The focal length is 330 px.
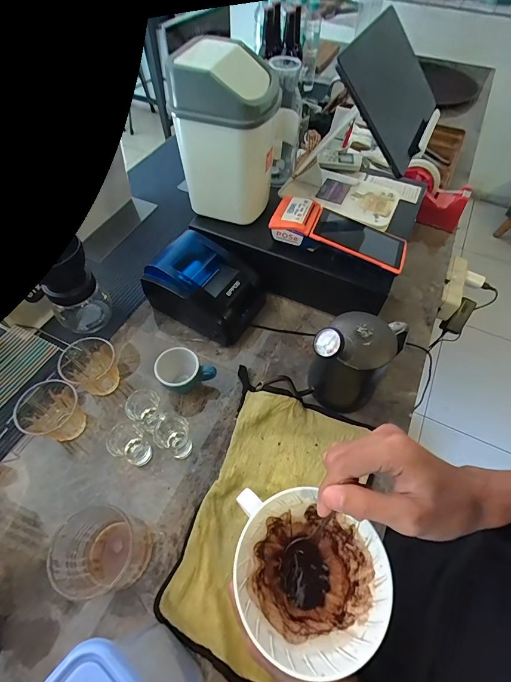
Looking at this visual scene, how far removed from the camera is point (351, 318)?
44.2 cm

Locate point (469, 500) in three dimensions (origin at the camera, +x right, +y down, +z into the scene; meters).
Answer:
(0.151, 0.113, 0.236)

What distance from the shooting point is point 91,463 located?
46.3cm

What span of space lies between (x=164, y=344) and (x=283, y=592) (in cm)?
39.8

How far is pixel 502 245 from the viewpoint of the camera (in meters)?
2.00

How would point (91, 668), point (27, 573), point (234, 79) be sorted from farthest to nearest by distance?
point (234, 79) > point (27, 573) > point (91, 668)

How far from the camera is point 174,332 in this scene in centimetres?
58.5

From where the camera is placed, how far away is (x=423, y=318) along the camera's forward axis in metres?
0.62

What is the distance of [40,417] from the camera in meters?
0.46

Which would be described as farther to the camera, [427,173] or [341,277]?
[427,173]

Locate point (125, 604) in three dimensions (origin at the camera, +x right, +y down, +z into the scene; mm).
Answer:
(-149, 299, 380)

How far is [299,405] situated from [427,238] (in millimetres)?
508

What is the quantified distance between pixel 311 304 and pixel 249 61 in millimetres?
375

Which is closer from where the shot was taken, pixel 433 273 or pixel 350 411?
pixel 350 411

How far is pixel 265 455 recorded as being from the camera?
0.47 metres

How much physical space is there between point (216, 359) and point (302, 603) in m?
0.35

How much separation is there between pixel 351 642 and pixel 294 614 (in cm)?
4.9

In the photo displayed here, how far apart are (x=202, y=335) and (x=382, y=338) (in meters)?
0.30

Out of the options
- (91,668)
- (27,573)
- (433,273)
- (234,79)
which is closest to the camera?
(91,668)

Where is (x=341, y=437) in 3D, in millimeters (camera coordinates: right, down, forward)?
(125, 141, 488)

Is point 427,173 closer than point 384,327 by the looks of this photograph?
No

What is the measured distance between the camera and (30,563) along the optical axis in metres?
0.40

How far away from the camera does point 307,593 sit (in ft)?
0.93
